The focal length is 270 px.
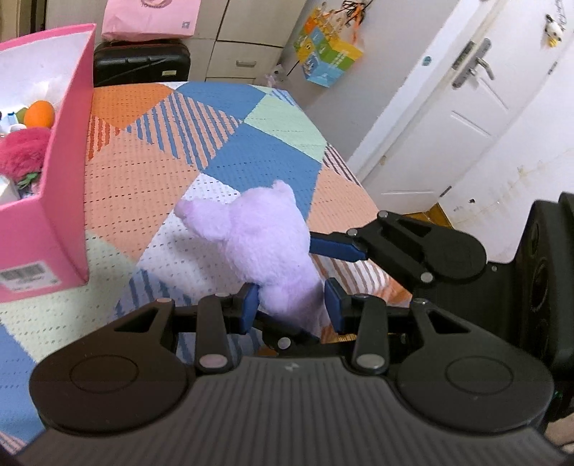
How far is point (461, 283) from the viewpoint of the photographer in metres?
0.128

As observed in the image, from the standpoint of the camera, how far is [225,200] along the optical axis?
263 millimetres

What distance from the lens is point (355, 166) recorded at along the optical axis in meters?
0.960

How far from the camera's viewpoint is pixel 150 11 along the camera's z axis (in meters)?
0.551

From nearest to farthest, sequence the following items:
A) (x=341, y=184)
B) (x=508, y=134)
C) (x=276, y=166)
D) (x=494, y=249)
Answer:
(x=276, y=166)
(x=341, y=184)
(x=508, y=134)
(x=494, y=249)

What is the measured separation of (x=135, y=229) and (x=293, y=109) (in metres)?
0.333

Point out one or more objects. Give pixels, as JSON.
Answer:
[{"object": "magenta fuzzy ball", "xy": [22, 154]}]

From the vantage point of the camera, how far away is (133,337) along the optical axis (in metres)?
0.062

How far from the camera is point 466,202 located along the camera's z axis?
139.1 centimetres

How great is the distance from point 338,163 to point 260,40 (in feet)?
3.156

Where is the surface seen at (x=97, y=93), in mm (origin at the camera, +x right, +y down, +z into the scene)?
(-275, -182, 276)

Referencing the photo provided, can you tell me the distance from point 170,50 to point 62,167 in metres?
0.797

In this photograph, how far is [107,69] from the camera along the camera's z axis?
57.1 centimetres

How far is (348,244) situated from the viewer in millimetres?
177

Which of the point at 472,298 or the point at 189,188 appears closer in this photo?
the point at 472,298

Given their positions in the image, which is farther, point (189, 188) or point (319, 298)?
point (189, 188)

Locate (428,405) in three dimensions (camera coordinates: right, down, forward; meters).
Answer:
(0.029, 0.038, 0.040)

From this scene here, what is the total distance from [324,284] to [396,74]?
77.6 centimetres
